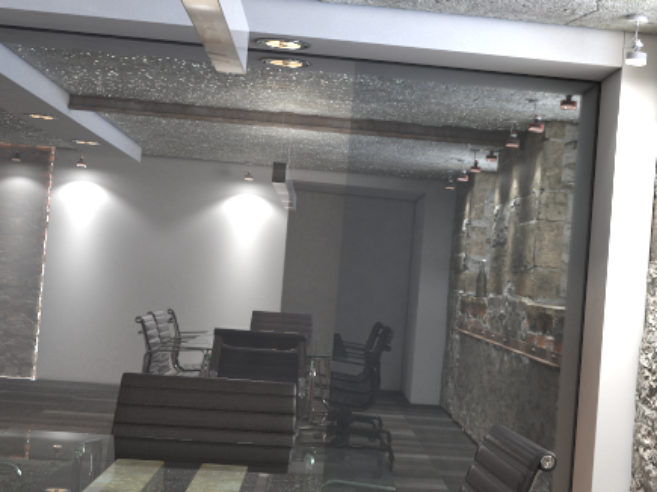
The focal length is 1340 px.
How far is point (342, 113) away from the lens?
5372 mm

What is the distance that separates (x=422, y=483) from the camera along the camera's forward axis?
209 inches

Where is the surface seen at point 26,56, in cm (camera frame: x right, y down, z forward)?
(-116, -74, 537)

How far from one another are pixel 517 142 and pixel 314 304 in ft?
3.40

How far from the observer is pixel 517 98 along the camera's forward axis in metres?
5.35

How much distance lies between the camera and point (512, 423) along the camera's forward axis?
17.5ft

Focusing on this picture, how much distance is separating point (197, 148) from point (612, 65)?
5.43ft

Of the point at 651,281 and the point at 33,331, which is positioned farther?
the point at 33,331

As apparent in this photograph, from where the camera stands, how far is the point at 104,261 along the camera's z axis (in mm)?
5357

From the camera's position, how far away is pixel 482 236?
534 cm

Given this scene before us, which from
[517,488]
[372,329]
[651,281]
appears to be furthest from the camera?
[372,329]

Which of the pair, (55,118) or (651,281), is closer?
(651,281)

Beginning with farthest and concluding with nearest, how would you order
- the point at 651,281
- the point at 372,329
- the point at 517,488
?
the point at 372,329 → the point at 651,281 → the point at 517,488

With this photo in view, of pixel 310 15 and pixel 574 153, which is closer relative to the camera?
pixel 310 15

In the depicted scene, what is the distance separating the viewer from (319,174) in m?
5.37

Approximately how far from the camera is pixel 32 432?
3334 millimetres

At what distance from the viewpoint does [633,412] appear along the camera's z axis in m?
4.94

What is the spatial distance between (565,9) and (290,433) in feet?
6.39

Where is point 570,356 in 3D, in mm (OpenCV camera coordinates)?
(972, 448, 5332)

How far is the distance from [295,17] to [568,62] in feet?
3.39

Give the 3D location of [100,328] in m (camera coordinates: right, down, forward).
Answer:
(-0.88, 0.32, 5.35)

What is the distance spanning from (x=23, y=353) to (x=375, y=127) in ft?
5.32

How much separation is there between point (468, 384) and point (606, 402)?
2.01 feet
